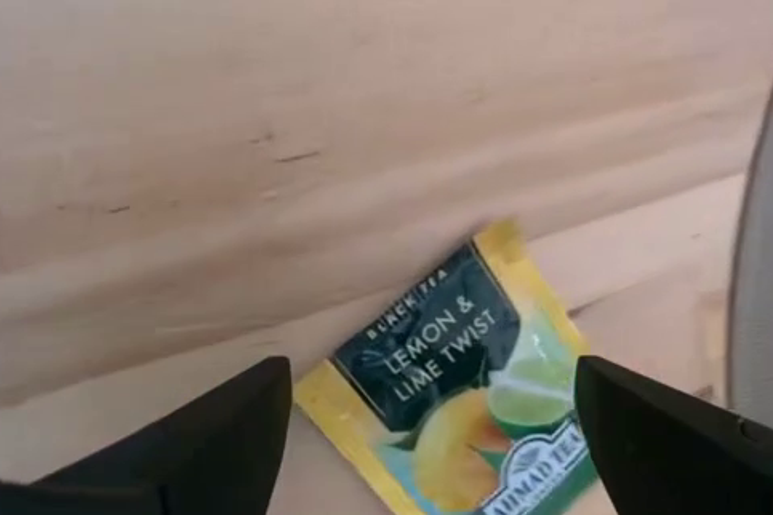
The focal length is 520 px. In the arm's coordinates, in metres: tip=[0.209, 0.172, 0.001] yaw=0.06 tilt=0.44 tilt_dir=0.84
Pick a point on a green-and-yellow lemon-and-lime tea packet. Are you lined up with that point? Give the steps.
Green-and-yellow lemon-and-lime tea packet: at (437, 399)
Going straight down, the gripper lands at: (416, 371)
Offset right in the image ≈ 0.006 m
Offset up in the image ≈ -0.006 m
Image right, in the arm's axes = (cos(yaw), sin(yaw)) = (cos(0.06), sin(0.06)) = (0.998, 0.060)
Image up, in the arm's axes = (-sin(yaw), cos(yaw)) = (-0.060, 0.998)
Move = offset right × image right + offset up × image up = 0.006 × (0.998, 0.060) + (-0.006) × (-0.060, 0.998) = (0.006, -0.006) m
New position = tip + move = (0.209, 0.172) + (0.006, -0.006) = (0.215, 0.166) m
Distance to move = √(0.006² + (-0.006)²) = 0.008 m
Lined up (within 0.02 m)? 0.008 < 0.02, so yes
